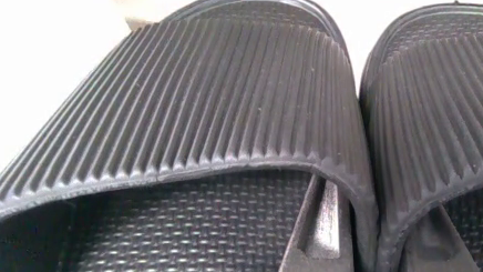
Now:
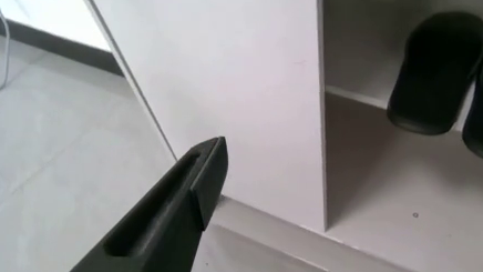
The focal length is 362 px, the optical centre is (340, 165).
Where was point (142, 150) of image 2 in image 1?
out of view
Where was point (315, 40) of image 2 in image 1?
out of view
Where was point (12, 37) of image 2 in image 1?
out of view
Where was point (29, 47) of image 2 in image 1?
out of view
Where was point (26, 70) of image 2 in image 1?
out of view
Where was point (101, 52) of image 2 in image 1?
out of view
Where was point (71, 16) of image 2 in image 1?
out of view
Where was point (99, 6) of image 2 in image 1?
out of view
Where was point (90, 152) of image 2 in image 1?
out of view
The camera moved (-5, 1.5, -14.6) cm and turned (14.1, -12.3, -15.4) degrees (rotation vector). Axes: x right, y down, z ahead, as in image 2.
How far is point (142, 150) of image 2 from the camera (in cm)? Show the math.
Same point in image 1: out of view, so can't triangulate
Estimated depth ≈ 83.1 cm
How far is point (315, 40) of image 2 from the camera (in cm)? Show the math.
Same point in image 1: out of view, so can't triangulate
Estimated depth ≈ 31.0 cm
